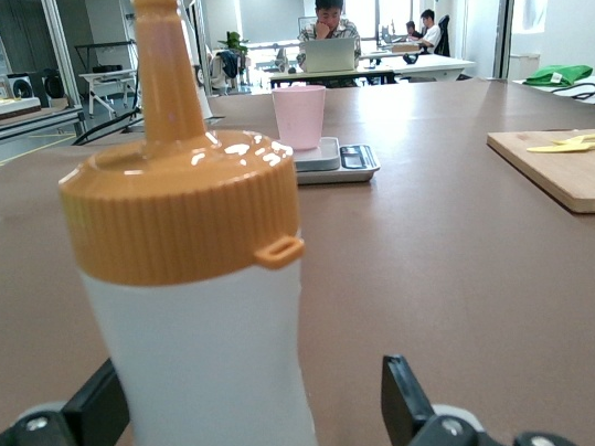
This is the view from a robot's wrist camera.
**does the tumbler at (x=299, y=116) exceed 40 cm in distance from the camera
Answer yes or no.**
yes

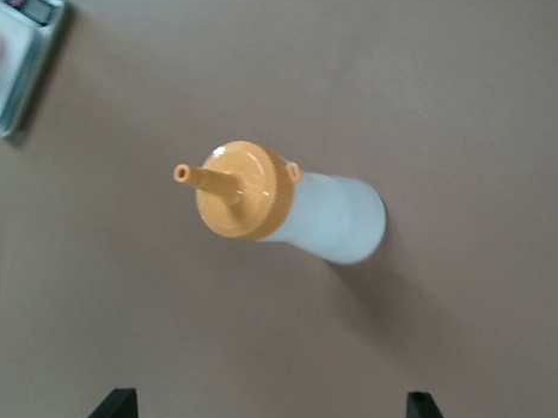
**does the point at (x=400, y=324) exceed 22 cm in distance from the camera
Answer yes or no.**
yes

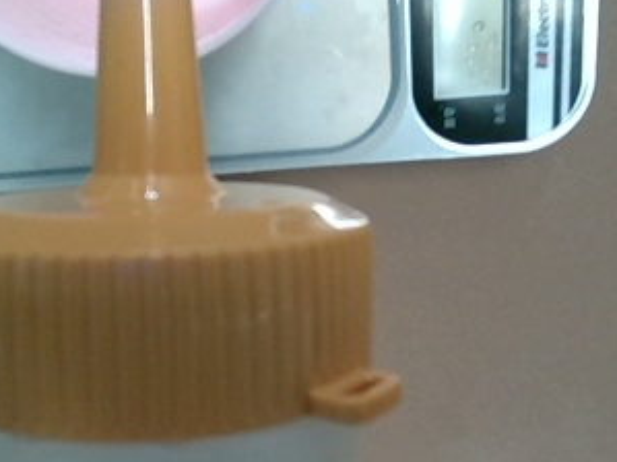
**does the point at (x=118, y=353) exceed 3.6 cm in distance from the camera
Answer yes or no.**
yes

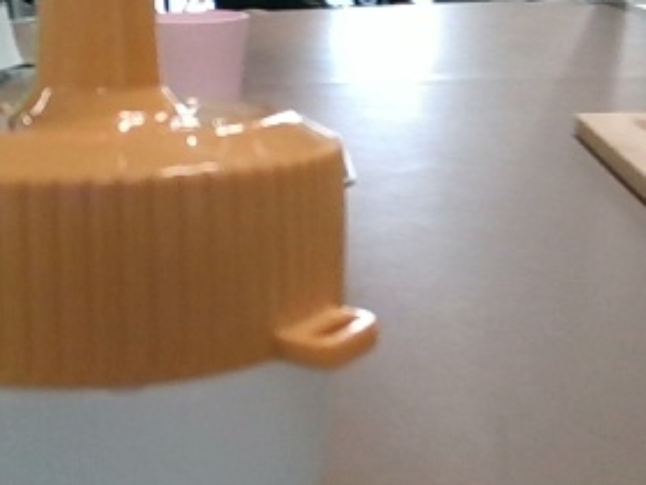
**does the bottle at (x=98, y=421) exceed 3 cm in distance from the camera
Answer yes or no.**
yes

